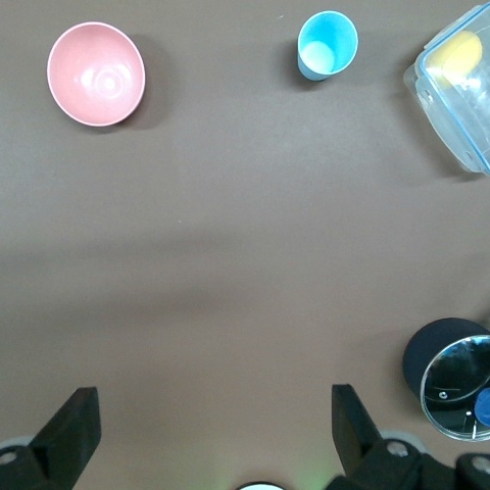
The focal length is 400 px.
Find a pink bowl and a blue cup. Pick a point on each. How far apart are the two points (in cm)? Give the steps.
Pink bowl: at (96, 74), depth ≈ 57.0 cm
Blue cup: at (328, 40), depth ≈ 55.2 cm
Offset across the image ≈ 33.5 cm
Depth offset = 57.0 - 55.2 = 1.8 cm
Total distance = √(offset across the image² + depth offset²) = √(33.5² + 1.8²) = 33.5 cm
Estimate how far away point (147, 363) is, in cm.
66.9
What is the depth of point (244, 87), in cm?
58.5
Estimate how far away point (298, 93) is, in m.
0.585
